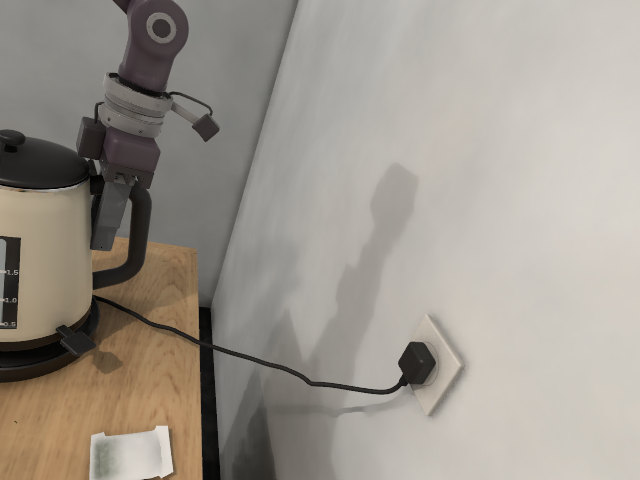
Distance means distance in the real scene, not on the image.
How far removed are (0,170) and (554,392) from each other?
536 mm

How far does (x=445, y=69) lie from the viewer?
1.888 feet

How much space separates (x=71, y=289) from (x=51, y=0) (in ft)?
3.777

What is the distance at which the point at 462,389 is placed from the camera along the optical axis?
453mm

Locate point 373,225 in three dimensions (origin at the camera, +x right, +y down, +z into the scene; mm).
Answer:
(86, -23, 687)

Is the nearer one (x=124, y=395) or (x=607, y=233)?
(x=607, y=233)

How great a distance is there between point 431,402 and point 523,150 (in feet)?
0.952

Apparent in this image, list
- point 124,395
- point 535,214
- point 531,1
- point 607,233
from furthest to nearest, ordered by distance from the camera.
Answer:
point 124,395, point 531,1, point 535,214, point 607,233

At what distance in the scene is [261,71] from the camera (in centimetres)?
146.4

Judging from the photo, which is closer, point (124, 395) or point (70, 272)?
point (70, 272)

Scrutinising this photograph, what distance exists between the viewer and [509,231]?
0.430m

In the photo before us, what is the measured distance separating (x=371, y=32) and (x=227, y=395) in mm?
1146

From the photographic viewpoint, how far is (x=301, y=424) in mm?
818

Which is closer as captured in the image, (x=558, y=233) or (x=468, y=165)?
(x=558, y=233)

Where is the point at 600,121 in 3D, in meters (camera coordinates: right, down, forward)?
(0.237, -0.100, 0.360)

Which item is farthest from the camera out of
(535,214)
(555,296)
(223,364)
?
(223,364)

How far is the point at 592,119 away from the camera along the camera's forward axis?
0.367 metres

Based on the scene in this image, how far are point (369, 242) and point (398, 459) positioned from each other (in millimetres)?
314

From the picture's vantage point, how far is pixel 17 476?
15.93 inches

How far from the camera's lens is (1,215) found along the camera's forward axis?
1.332 feet

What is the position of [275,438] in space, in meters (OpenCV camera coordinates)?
(-0.098, 0.435, 0.932)

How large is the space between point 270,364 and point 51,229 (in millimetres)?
301

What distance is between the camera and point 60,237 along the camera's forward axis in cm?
44.8
